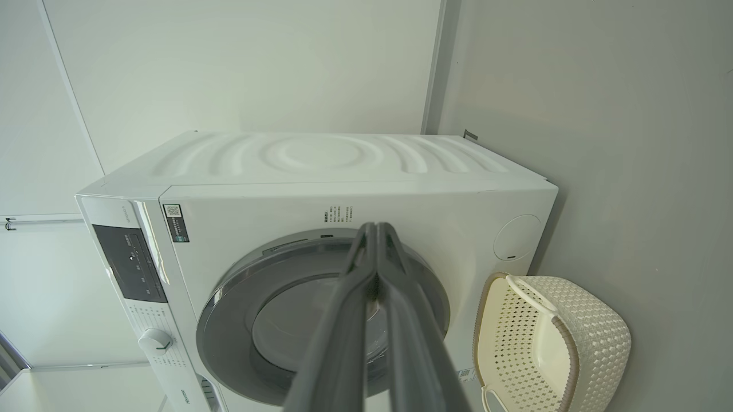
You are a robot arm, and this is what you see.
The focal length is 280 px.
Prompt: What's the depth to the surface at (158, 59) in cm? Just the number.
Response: 74.2

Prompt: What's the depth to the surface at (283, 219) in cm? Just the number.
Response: 43.9

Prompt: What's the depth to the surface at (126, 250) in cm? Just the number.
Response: 41.5

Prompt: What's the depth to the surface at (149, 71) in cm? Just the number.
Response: 75.1

